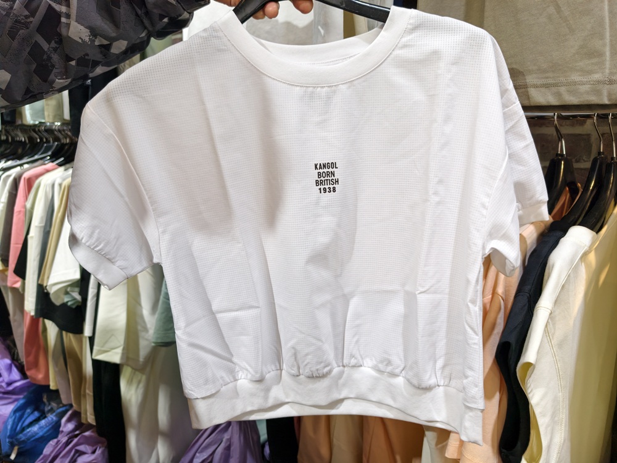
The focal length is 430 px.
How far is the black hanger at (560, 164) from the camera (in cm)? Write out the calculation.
Endpoints: (554, 113), (565, 214)
True span ≈ 19.7 cm
Span in pixels = √((565 − 554)² + (214 − 113)²) = 102 px
Distance from the camera = focal length × true span / span in pixels = 430 × 19.7 / 102 = 83.0 cm
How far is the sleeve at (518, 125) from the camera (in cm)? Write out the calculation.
Endpoints: (494, 42), (523, 225)
True span ≈ 24.3 cm
Span in pixels = √((523 − 494)² + (225 − 42)²) = 185 px
Distance from the camera = focal length × true span / span in pixels = 430 × 24.3 / 185 = 56.5 cm
